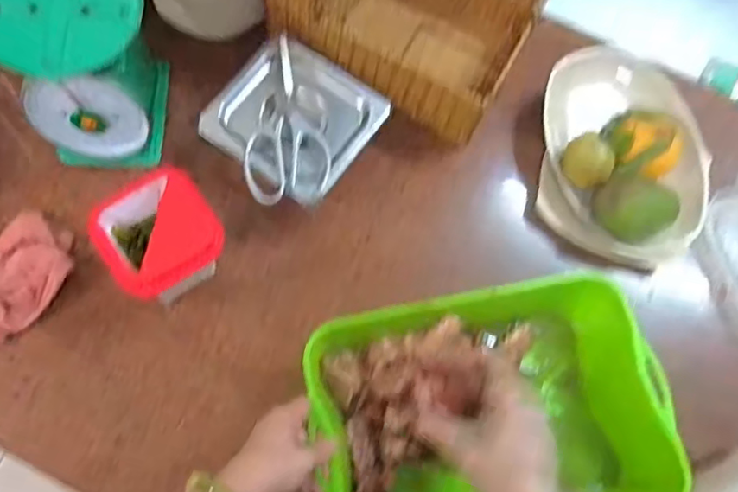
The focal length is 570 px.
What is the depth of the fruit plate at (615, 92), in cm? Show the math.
Endpoints: (622, 51), (623, 266)
Physical size ≈ 25.7 cm
Apparent size = sqrt((623 - 622)^2 + (266 - 51)^2) = 215 px
Depth = focal length * physical size / apparent size = 570 * 25.7 / 215 = 68.1 cm
